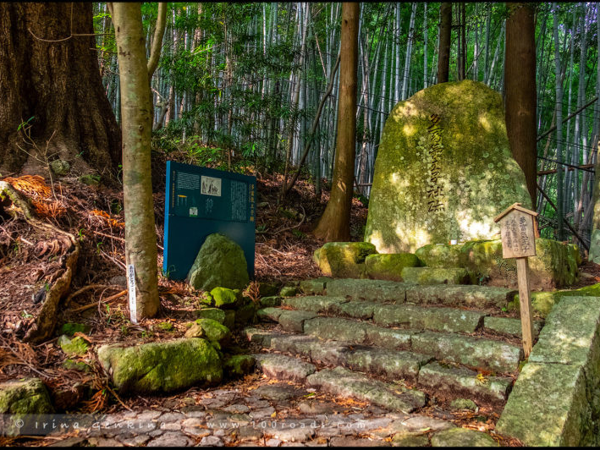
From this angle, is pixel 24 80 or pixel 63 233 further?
pixel 24 80

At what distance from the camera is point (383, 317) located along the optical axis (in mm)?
3600

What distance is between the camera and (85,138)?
4.76m

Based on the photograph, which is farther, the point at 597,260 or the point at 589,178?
the point at 589,178

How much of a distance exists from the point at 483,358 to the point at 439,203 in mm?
2545

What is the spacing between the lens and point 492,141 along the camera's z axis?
4.84 meters

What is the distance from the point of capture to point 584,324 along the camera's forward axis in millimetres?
2680

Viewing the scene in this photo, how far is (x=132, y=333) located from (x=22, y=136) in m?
2.72

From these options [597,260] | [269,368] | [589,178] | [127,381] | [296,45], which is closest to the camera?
[127,381]

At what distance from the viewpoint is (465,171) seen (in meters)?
4.89

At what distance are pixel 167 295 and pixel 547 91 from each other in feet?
57.8

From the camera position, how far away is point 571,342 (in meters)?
2.57

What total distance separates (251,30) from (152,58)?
249 inches

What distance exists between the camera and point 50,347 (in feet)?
8.57

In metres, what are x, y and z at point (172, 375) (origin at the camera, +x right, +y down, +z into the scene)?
(-0.84, 0.98, 2.66)

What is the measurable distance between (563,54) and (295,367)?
11.7m

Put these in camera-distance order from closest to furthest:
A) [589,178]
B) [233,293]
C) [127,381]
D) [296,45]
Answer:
[127,381] → [233,293] → [296,45] → [589,178]

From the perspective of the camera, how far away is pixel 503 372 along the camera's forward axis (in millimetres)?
2659

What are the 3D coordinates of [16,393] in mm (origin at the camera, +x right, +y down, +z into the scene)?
(-1450, 863, 2068)

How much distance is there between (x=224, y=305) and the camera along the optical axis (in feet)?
12.2

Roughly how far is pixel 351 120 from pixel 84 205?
3.98 metres

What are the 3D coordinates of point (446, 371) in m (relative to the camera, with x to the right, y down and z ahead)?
(0.96, 0.96, 2.68)

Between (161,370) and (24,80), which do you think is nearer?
(161,370)
